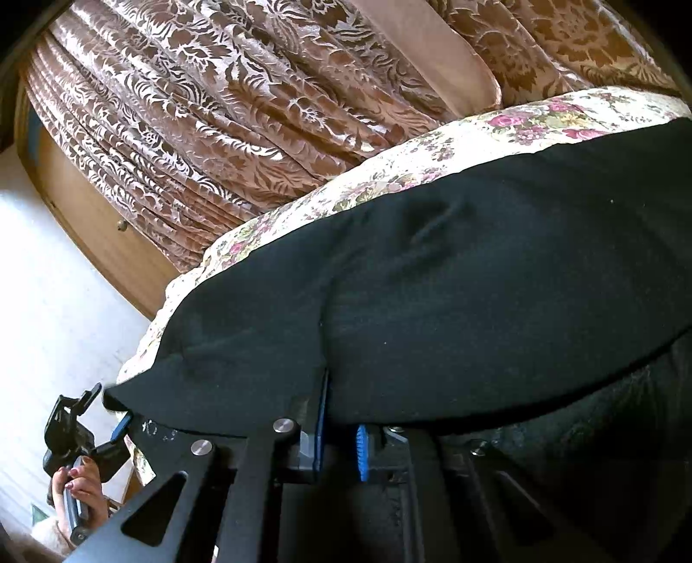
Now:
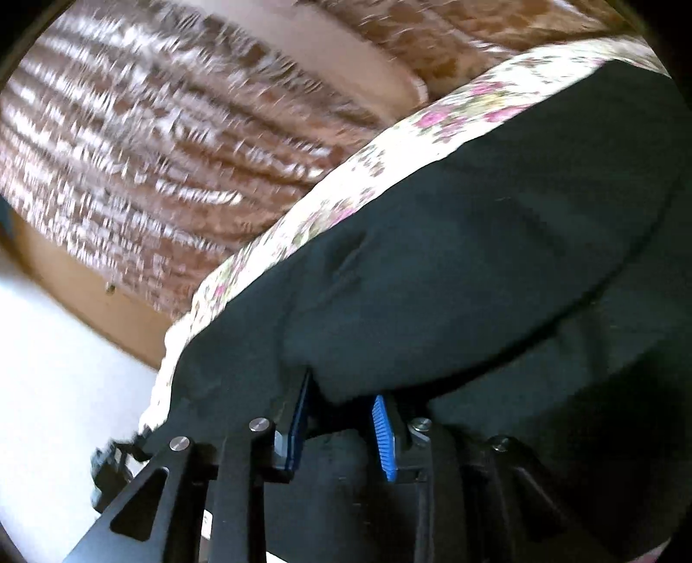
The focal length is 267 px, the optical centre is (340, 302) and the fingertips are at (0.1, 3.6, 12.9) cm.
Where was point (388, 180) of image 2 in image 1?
[459, 166]
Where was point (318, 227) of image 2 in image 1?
[368, 196]
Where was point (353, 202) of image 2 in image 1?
[415, 179]
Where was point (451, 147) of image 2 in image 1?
[535, 147]
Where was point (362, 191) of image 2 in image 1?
[425, 170]
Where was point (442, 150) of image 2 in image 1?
[524, 149]
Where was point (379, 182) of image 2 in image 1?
[448, 164]
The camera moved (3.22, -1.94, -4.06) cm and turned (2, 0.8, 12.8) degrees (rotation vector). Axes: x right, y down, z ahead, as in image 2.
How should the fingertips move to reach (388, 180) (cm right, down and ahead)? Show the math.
Match in image 1: (459, 166)
Lens distortion: too large to triangulate
Depth ≈ 28.3 cm
Right of the camera ≈ 5.5 cm
Down from the camera ≈ -14.1 cm
From the fingertips = (right, down, depth) - fingertips = (5.5, -14.1, 28.3) - (0.1, 3.6, 12.9) = (5.4, -17.7, 15.4) cm
Between the fingers? no
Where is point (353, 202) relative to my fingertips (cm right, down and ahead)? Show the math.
Match in image 1: (415, 179)
Lens distortion: too large to triangulate
Depth ≈ 31.1 cm
Right of the camera ≈ 1.5 cm
Down from the camera ≈ -12.2 cm
From the fingertips = (right, down, depth) - fingertips = (1.5, -12.2, 31.1) - (0.1, 3.6, 12.9) = (1.4, -15.8, 18.2) cm
Between the fingers? no
